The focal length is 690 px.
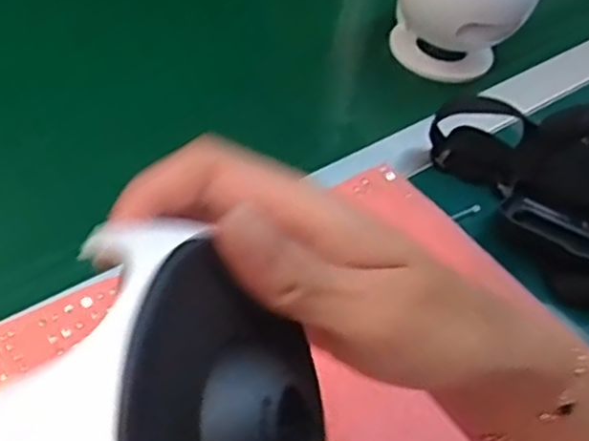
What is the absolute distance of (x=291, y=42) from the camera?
1.29 metres

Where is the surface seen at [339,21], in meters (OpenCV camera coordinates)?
(0.078, -0.357, 1.261)

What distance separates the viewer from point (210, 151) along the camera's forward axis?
0.645 feet

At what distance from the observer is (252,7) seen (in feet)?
4.22

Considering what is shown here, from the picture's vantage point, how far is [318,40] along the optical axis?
127.8 cm

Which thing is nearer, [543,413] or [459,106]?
[543,413]

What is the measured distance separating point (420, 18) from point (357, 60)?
66.9 centimetres

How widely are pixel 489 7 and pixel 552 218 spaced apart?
17.0cm

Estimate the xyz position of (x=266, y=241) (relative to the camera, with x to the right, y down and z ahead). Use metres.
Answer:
(-0.008, 0.006, 0.180)

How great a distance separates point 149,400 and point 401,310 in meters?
0.08

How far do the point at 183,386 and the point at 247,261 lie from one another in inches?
1.58

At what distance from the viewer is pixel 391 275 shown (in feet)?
0.64

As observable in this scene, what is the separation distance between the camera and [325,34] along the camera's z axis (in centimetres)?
127.2

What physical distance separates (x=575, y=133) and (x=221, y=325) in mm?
433

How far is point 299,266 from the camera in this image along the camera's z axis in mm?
185

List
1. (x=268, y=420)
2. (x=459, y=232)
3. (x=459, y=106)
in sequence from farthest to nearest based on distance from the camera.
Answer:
(x=459, y=106) > (x=459, y=232) > (x=268, y=420)

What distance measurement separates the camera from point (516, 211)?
51.9 cm

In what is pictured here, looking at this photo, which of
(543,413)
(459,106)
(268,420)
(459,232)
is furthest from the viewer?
(459,106)

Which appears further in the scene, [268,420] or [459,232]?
[459,232]

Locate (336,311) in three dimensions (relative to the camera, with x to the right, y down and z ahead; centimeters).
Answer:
(1.1, 2.5, 18.7)

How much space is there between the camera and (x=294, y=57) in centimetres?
130.1

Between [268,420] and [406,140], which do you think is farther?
[406,140]

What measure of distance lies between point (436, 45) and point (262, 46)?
0.72 metres
